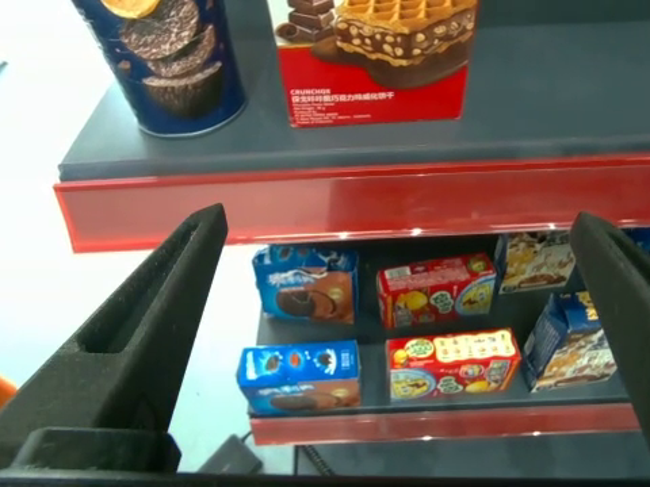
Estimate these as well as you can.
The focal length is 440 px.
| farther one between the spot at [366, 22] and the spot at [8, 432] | the spot at [366, 22] |
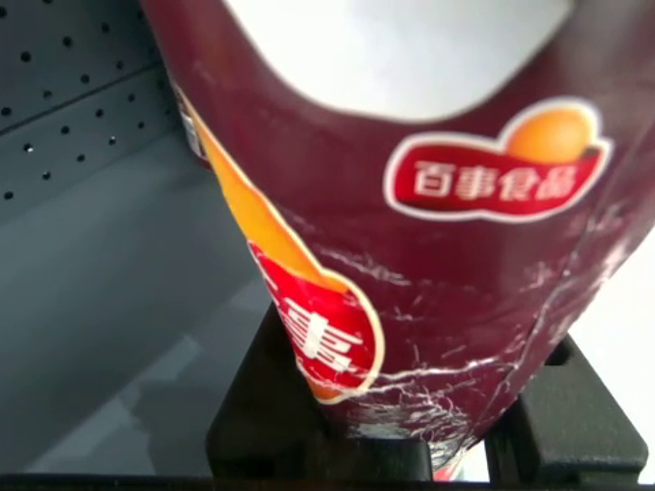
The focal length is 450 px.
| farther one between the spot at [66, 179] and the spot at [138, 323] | the spot at [66, 179] |
